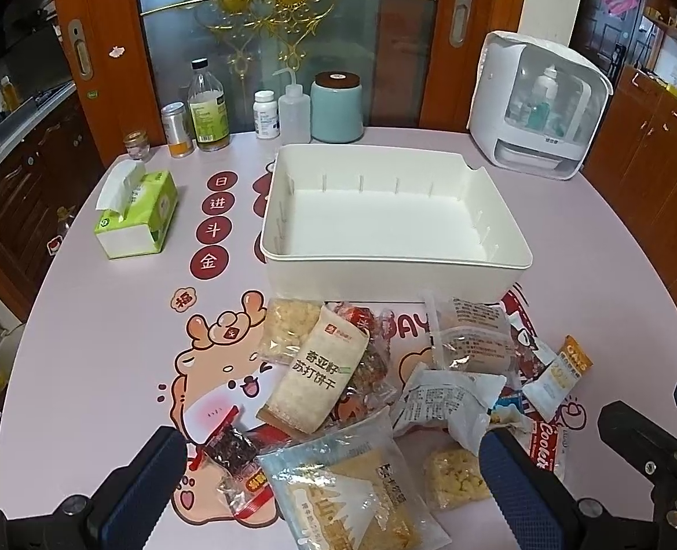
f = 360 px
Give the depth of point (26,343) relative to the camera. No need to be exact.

37 centimetres

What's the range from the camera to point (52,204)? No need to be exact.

126 centimetres

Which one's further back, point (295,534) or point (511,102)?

point (511,102)

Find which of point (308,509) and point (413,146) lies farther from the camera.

point (413,146)

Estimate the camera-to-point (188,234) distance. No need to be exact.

51 centimetres

